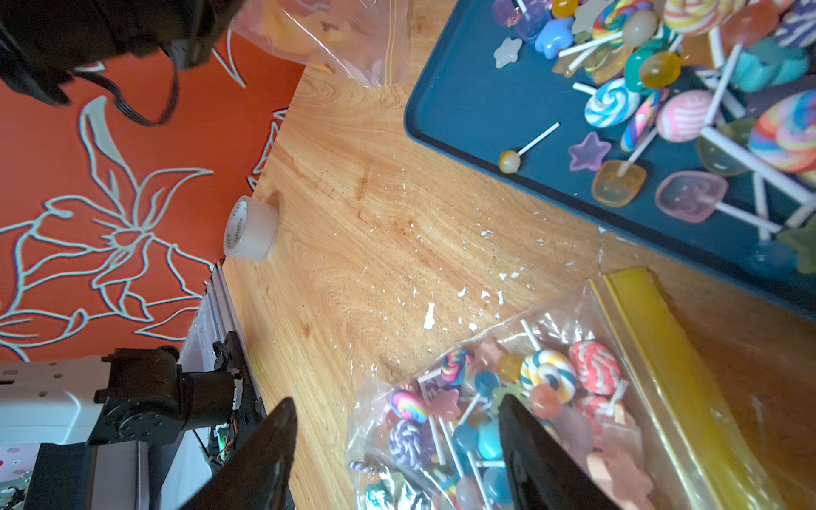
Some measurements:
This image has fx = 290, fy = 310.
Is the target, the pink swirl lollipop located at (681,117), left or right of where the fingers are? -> right
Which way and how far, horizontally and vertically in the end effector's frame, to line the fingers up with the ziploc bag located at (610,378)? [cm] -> 10.4 cm to the right; 2.9 cm down
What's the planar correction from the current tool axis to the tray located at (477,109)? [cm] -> 6.2 cm to the right; 7.9 cm up
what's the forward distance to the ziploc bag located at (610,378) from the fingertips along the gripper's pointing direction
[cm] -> ~3.8 cm
